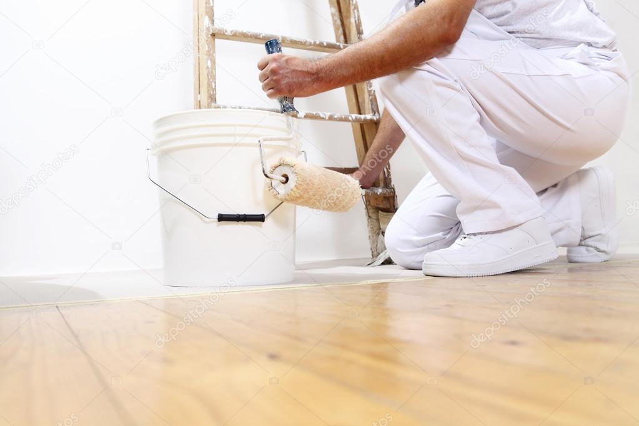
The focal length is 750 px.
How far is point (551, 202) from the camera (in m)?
1.791
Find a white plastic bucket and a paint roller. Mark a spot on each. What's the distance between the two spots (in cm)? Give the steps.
White plastic bucket: at (222, 188), depth ~ 155.5 cm
Paint roller: at (307, 174), depth ~ 153.4 cm
Offset across the image ~ 17.7 cm
Depth offset = 155.5 - 153.4 = 2.1 cm
Distance = sqrt(offset across the image**2 + depth offset**2) = sqrt(17.7**2 + 2.1**2) = 17.8 cm
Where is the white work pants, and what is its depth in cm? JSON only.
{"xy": [501, 137], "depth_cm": 163.9}
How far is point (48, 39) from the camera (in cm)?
207.2
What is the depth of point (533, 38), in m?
1.615
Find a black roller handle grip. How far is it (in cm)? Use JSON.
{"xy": [282, 100], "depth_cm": 161.0}
